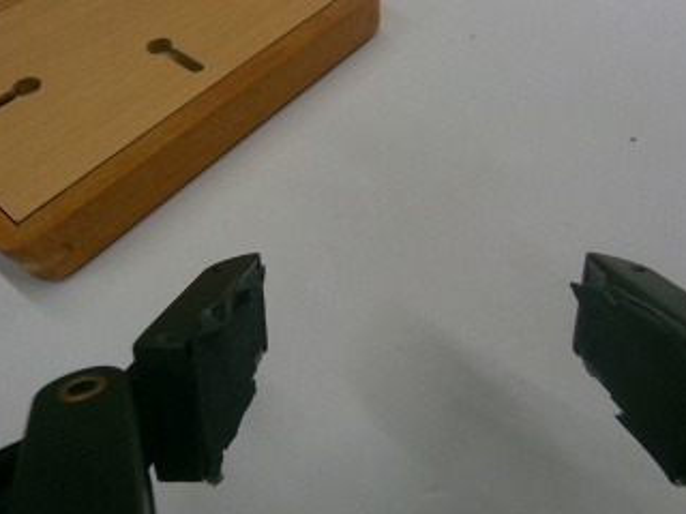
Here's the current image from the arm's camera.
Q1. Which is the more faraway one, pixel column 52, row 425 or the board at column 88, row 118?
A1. The board at column 88, row 118

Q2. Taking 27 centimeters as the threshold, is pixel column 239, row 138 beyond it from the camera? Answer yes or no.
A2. No

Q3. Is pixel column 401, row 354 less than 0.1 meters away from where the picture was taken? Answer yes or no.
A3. No

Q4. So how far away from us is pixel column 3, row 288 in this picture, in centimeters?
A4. 15.7 centimeters

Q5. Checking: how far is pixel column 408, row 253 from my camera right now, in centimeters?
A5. 15.2 centimeters

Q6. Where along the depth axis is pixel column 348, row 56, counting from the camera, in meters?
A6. 0.204 meters

